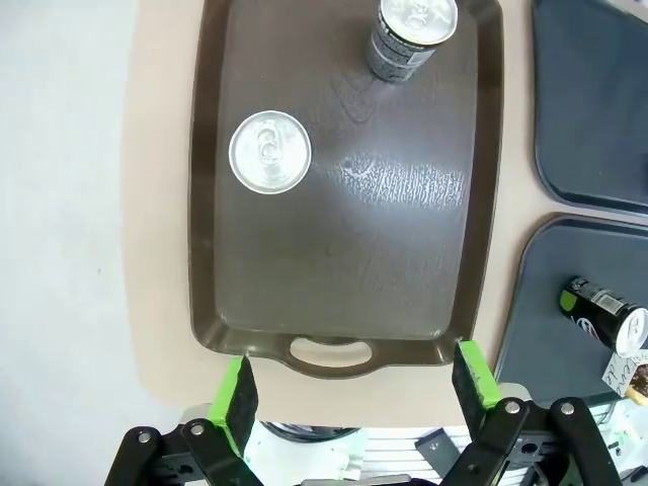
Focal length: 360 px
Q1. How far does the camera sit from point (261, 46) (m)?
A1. 0.301 meters

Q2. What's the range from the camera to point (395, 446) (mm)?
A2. 609 millimeters

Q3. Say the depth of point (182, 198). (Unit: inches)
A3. 13.5 inches

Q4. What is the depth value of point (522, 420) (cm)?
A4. 8.5 centimeters

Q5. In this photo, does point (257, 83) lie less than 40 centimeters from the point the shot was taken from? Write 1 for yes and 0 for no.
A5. 1

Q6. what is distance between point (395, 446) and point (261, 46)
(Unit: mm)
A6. 651 millimeters

